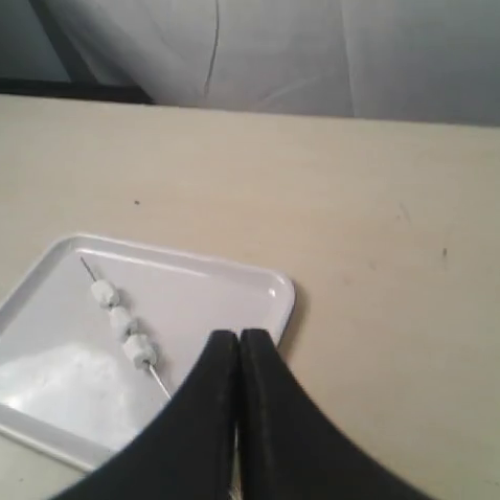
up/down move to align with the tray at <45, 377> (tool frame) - 0.19 m down
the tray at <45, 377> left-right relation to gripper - left
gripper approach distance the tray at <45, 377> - 0.26 m
